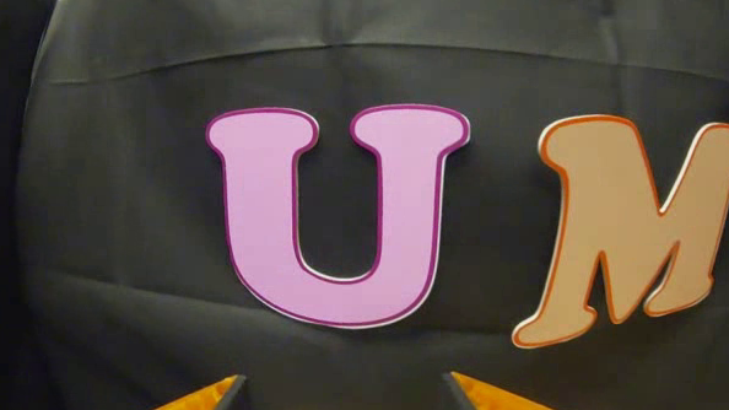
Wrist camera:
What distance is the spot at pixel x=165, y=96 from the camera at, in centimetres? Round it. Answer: 44 centimetres
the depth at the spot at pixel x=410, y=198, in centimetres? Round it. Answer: 40 centimetres
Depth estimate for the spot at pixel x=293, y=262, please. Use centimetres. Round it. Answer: 44 centimetres
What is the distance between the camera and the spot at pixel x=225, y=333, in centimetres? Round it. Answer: 47 centimetres
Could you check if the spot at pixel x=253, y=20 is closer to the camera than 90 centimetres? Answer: Yes
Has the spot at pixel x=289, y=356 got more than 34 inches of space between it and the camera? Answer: No
